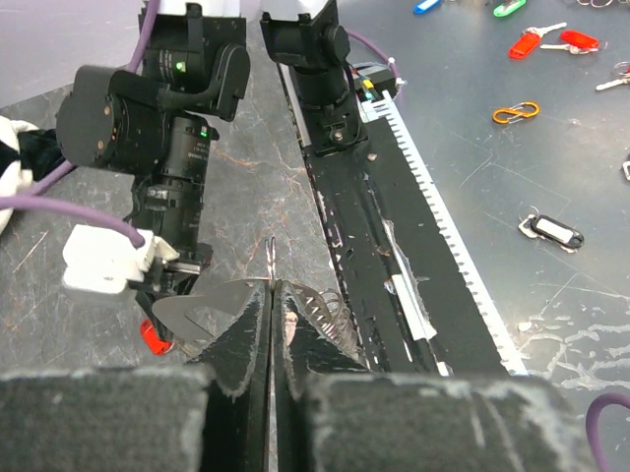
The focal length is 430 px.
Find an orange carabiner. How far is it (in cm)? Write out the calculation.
Location: (516, 112)
Endpoints: (494, 119), (538, 106)
Size in pixels = √((538 - 494)² + (119 - 106)²) = 46 px
Physical size ≈ 5.3 cm
Depth = focal length · physical size / size in pixels = 430 · 5.3 / 46 = 49.5 cm
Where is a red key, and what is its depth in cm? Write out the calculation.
Location: (571, 36)
Endpoints: (561, 32), (598, 47)
Size in pixels = √((598 - 561)² + (47 - 32)²) = 40 px
Physical size ≈ 4.7 cm
Depth = focal length · physical size / size in pixels = 430 · 4.7 / 40 = 50.5 cm
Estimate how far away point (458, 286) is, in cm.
40.4
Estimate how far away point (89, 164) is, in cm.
27.8
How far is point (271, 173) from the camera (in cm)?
54.4
